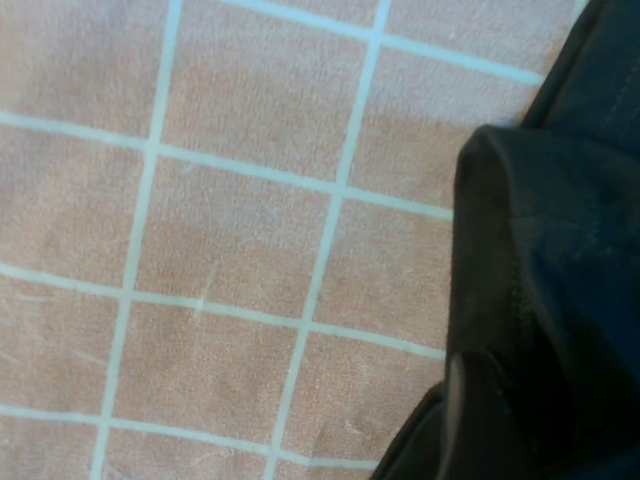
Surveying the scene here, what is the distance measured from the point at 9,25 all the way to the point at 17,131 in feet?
0.080

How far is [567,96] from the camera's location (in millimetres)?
155

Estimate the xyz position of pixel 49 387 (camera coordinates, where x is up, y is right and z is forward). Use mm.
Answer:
(-41, -75, 171)

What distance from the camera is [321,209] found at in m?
0.162

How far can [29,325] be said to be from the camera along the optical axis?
166mm

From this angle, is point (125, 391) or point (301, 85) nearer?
point (301, 85)

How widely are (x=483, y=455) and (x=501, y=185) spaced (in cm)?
8.5

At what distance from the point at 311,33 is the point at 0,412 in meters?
0.134

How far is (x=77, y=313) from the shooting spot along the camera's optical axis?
16.6 centimetres

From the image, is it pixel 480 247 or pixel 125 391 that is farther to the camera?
pixel 125 391

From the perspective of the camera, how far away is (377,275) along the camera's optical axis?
6.61 inches

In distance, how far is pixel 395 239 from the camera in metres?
0.165

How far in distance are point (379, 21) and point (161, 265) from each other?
0.085m

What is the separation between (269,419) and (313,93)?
0.311ft

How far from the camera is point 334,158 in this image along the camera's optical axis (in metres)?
0.159

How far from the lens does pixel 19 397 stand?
0.172 m

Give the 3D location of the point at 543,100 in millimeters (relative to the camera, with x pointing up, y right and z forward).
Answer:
(37, 58, 156)

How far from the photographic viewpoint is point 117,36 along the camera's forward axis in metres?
0.148

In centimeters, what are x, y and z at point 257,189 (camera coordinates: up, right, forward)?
(1.3, -1.7, 16.0)

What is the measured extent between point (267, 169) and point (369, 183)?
1.07 inches
